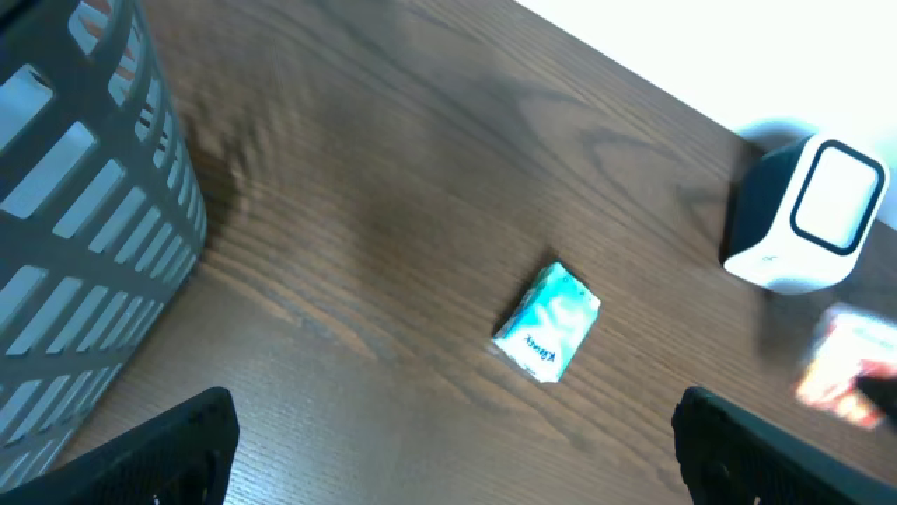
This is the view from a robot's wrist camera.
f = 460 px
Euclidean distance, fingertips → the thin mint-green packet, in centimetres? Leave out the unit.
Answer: 24.2
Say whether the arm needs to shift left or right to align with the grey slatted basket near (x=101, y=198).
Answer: left
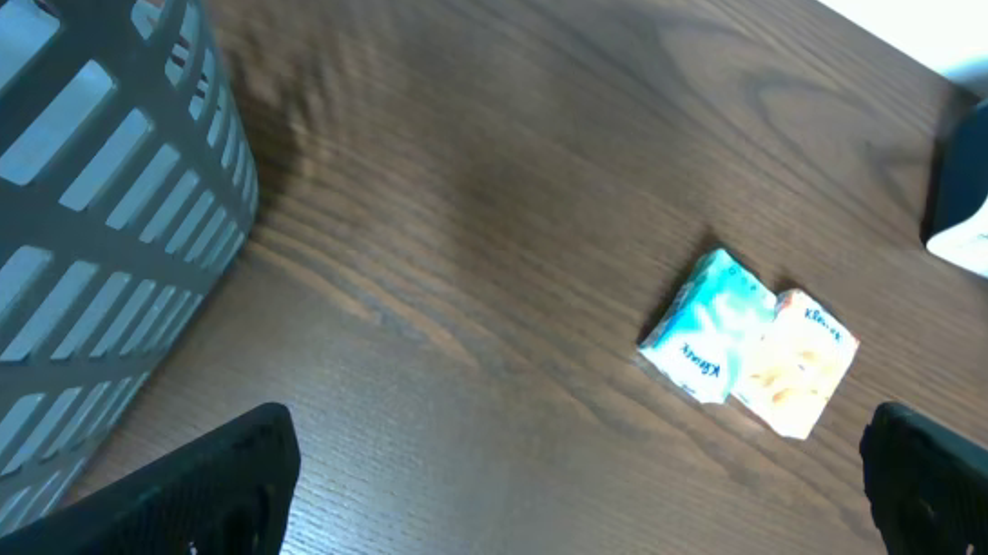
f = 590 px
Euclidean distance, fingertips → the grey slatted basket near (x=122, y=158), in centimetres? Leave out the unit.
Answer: 17.5
